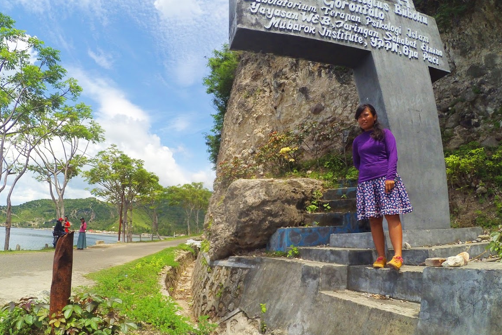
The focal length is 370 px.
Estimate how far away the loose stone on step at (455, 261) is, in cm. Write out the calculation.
Endpoints: (441, 264), (466, 262)
Real size ~ 19.2 cm
Size in pixels = sqrt((466 - 441)**2 + (264 - 262)**2) = 25 px
Depth = focal length * real size / size in pixels = 370 * 19.2 / 25 = 284.2 cm
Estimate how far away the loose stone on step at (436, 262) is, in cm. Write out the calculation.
Endpoints: (424, 260), (445, 260)
Real size ~ 17.6 cm
Size in pixels = 445 - 424 = 21 px
Depth = focal length * real size / size in pixels = 370 * 17.6 / 21 = 310.1 cm
